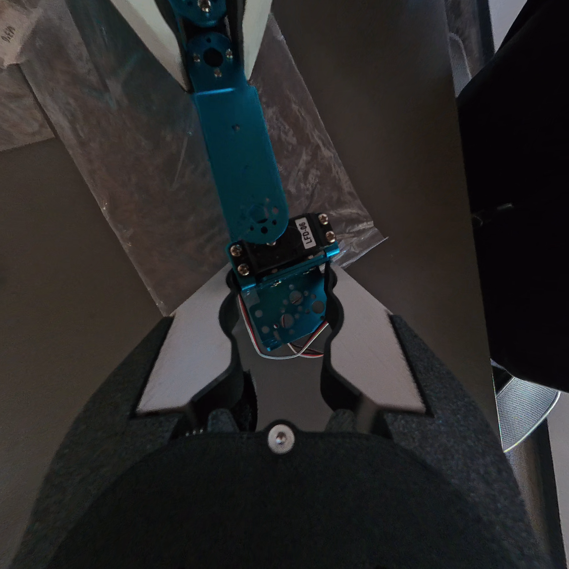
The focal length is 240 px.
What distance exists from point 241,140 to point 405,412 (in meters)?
0.11

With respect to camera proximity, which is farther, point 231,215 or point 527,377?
point 527,377

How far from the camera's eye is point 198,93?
0.10m

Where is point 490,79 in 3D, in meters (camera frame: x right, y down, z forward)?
(0.221, -0.220, 0.256)

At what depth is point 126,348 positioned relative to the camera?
153 millimetres

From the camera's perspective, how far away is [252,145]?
10.2 cm

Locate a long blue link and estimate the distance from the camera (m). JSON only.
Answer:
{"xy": [240, 154], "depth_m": 0.101}

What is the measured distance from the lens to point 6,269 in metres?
0.14

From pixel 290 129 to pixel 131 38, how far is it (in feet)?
0.40

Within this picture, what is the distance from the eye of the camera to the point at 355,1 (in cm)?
21.2

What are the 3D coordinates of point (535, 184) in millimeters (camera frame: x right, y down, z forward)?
(238, -95, 226)

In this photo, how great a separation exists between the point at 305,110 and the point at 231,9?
0.383 feet

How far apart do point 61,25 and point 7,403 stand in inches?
9.18

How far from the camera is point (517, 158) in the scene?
0.24 meters

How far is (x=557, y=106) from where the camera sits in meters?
0.20

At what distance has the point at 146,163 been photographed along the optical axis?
162 mm

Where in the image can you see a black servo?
(277,246)

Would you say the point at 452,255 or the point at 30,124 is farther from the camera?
the point at 452,255

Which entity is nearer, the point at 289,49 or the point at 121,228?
the point at 121,228
